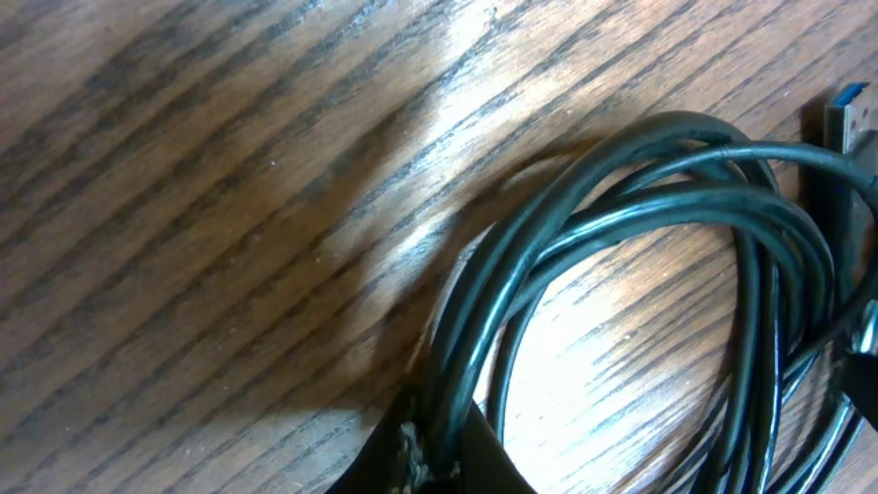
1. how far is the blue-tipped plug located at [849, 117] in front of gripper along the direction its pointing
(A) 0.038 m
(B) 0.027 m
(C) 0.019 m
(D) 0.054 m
(A) 0.038 m
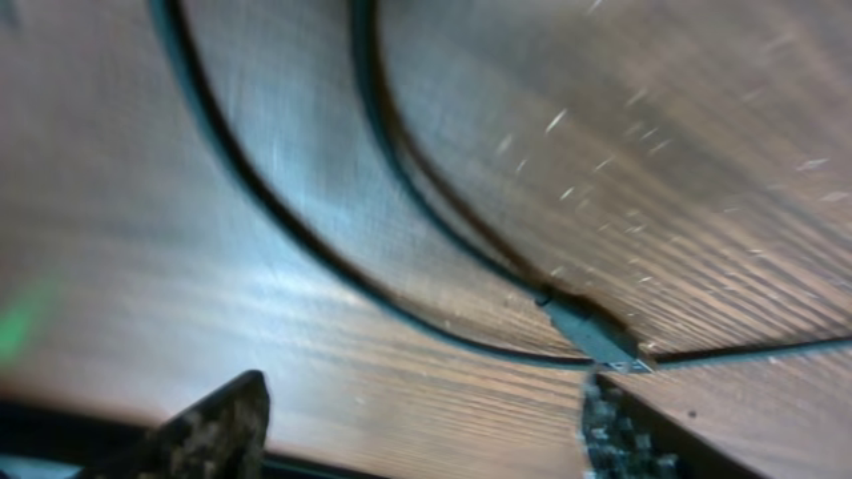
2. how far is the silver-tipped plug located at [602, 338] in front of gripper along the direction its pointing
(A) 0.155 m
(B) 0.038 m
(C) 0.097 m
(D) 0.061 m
(B) 0.038 m
